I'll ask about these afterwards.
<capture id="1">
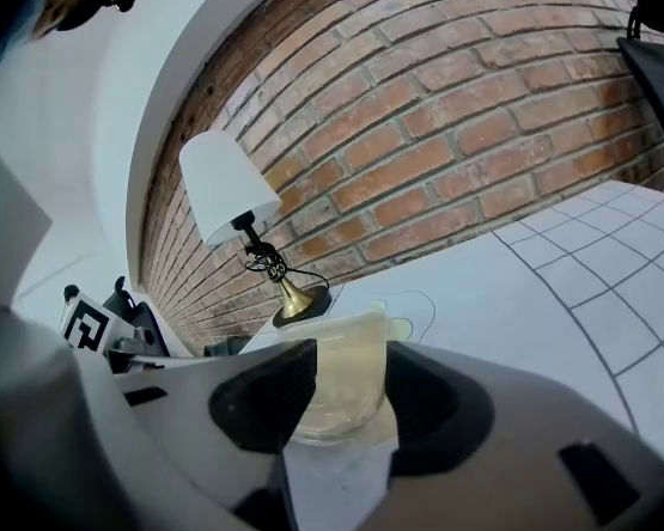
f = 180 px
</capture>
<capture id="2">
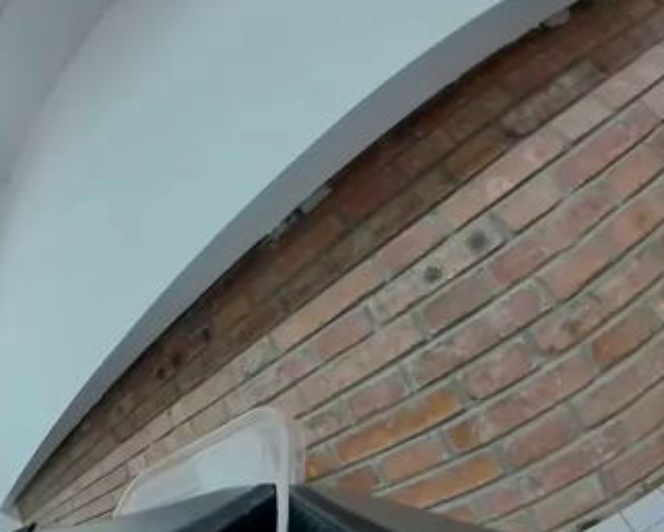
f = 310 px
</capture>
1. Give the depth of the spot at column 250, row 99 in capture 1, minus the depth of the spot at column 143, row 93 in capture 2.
-42.6 cm
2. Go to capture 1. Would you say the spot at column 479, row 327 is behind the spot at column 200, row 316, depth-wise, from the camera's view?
no
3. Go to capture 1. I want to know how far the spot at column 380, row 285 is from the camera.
approximately 31.4 cm
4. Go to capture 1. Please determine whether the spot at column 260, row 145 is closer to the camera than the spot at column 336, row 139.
no
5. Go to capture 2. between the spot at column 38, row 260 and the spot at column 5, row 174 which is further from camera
the spot at column 5, row 174
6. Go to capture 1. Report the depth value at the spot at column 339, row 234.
approximately 38.1 cm
